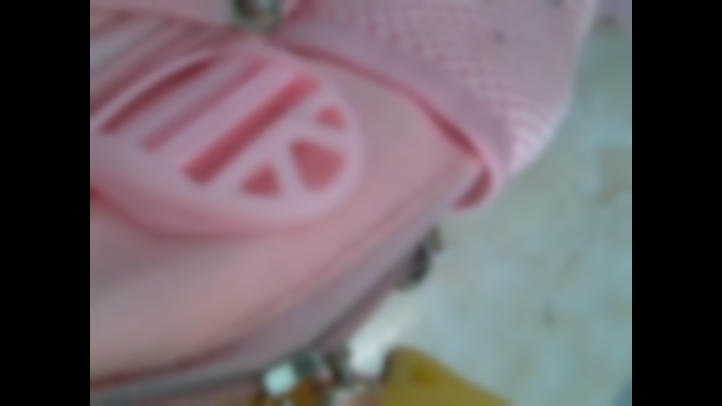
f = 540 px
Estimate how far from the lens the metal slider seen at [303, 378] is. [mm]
68
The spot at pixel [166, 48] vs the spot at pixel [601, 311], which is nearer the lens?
spot at pixel [166, 48]
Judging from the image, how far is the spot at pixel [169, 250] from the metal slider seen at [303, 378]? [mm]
23
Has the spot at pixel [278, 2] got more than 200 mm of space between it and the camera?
no
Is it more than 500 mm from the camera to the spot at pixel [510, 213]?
no
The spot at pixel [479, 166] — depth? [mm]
95
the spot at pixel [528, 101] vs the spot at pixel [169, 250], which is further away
spot at pixel [528, 101]
